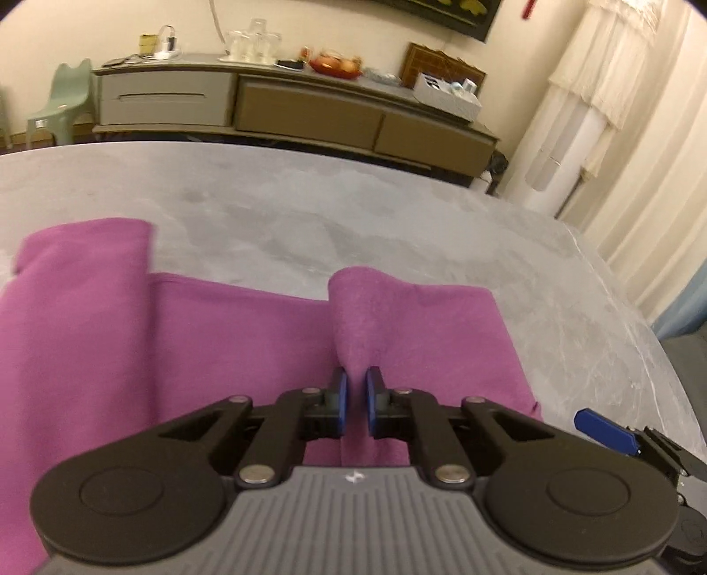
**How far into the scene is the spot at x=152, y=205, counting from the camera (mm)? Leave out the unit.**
272

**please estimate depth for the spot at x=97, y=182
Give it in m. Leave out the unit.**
0.272

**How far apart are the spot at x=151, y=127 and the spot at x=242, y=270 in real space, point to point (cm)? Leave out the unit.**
126.7

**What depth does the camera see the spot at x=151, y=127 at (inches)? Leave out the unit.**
40.1

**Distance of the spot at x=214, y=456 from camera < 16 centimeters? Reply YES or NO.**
YES

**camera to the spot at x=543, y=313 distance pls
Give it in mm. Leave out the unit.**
338

